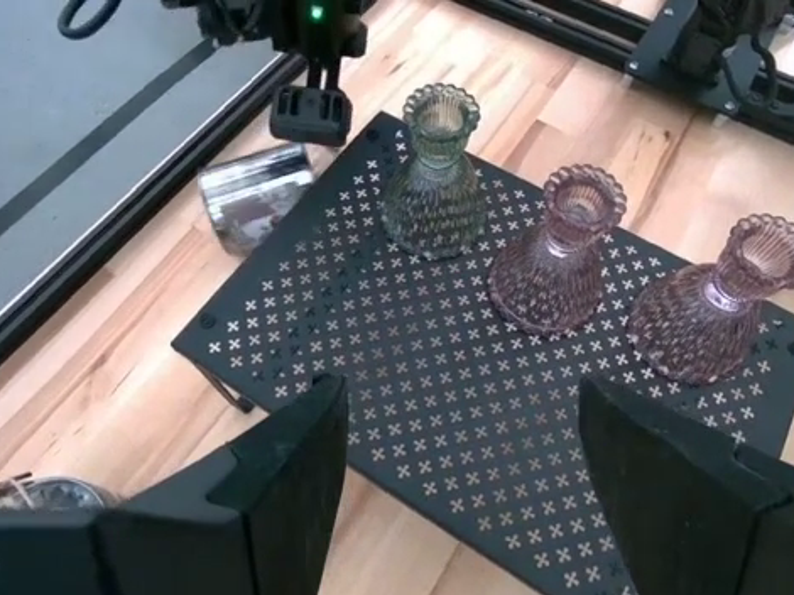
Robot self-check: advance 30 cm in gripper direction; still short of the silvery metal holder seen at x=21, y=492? No
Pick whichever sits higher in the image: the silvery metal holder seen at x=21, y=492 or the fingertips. The fingertips
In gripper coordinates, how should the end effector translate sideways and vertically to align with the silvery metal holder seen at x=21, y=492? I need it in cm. Left by 24.5 cm; down by 15.4 cm
